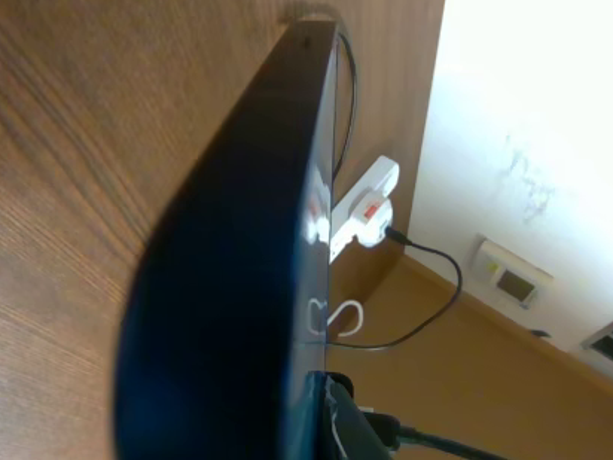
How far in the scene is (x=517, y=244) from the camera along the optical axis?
2.537 feet

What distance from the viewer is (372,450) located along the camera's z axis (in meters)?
0.065

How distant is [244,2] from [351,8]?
12.6cm

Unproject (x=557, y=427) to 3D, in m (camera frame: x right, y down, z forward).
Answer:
(0.450, 0.356, 0.869)

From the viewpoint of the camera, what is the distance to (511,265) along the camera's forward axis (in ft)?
2.688

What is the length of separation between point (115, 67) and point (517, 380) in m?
0.911

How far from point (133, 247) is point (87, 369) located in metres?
0.112

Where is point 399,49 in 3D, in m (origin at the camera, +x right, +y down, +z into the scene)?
(0.094, -0.184, 0.497)

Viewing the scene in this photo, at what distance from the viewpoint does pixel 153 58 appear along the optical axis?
0.858ft

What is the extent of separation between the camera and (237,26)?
0.298 meters

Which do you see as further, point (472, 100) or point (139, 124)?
point (472, 100)

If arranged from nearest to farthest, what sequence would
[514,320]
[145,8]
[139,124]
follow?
[145,8], [139,124], [514,320]

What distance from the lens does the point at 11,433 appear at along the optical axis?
1.092ft

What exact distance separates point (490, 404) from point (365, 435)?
3.076ft

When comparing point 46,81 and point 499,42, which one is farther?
point 499,42

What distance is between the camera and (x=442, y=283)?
3.374 feet

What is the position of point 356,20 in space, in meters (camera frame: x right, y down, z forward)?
(0.041, -0.174, 0.404)

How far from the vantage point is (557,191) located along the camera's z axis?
0.627 m

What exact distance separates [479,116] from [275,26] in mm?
373

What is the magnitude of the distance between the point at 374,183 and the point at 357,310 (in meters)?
0.441

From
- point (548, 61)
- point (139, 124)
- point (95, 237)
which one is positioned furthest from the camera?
point (548, 61)

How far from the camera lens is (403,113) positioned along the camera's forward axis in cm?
60.4
